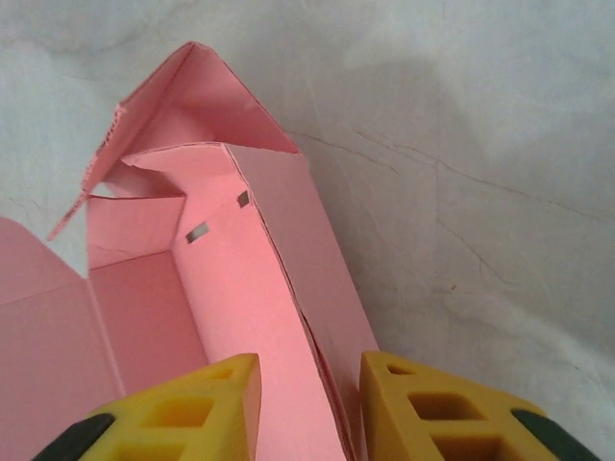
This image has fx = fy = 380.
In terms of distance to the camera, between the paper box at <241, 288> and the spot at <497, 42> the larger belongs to the paper box at <241, 288>.
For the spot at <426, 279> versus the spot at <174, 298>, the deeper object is the spot at <174, 298>.
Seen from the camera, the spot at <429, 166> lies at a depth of 118mm.
